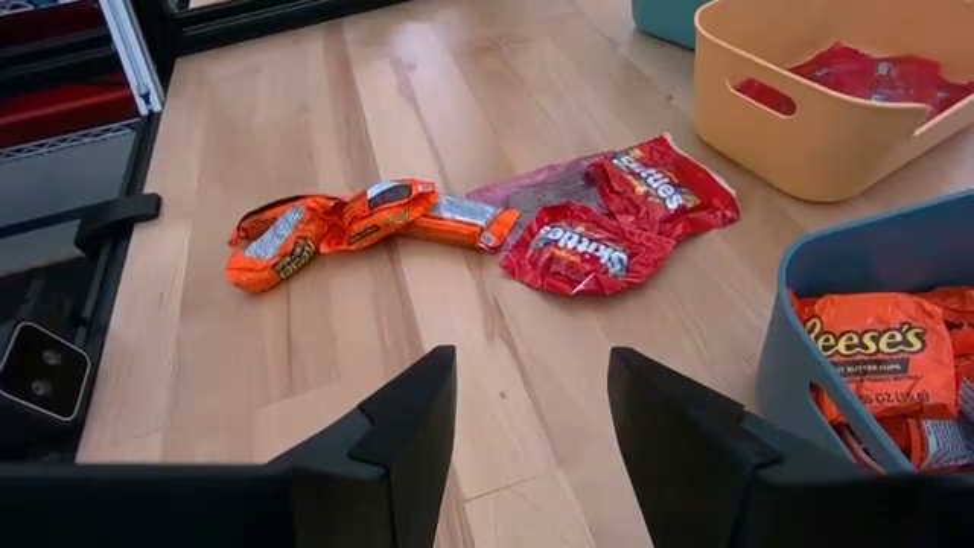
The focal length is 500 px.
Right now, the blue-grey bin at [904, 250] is 196 mm from the gripper tips.
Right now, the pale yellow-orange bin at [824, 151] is 251 mm from the gripper tips.
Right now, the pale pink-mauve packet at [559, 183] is 242 mm from the gripper tips.
